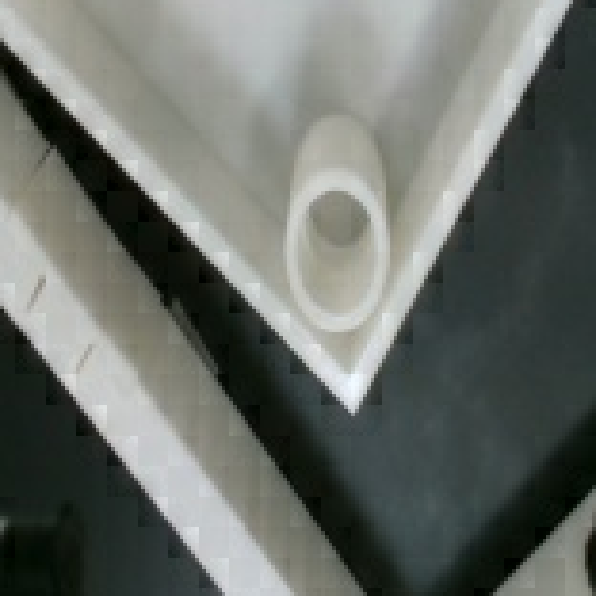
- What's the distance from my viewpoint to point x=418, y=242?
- 177 millimeters
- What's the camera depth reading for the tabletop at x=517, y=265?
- 211 millimeters
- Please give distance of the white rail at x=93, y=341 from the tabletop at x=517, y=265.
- 146 millimeters
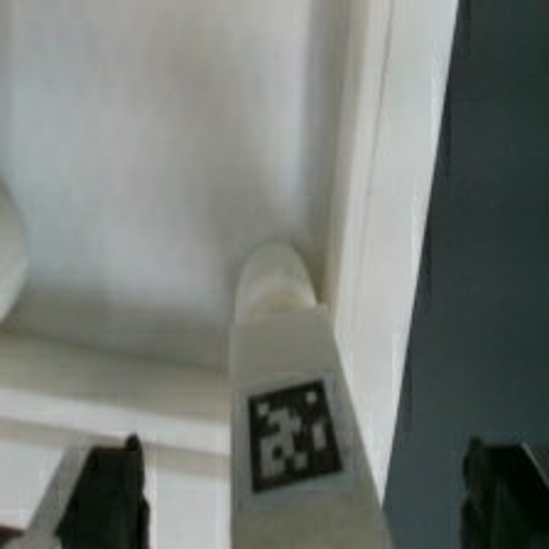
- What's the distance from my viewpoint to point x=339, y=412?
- 97 millimeters
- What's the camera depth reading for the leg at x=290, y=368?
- 108 millimeters
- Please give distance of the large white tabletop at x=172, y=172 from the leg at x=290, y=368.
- 71 millimeters
